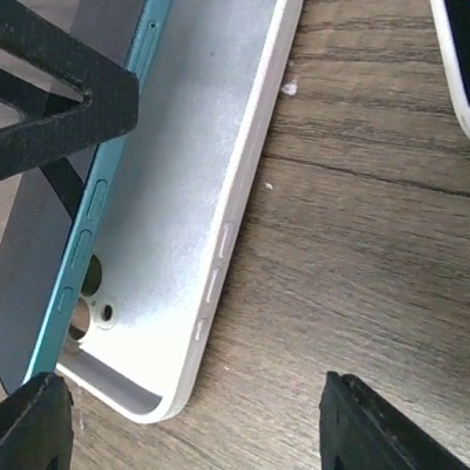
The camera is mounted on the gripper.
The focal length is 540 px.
Which way, right or left, should a helper shove the phone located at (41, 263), as seen by the camera, so the gap between it and the gripper grows?
Left
Compared with the spot now at the image centre, does the phone slip out of the picture later or earlier when the camera turns left?
Later
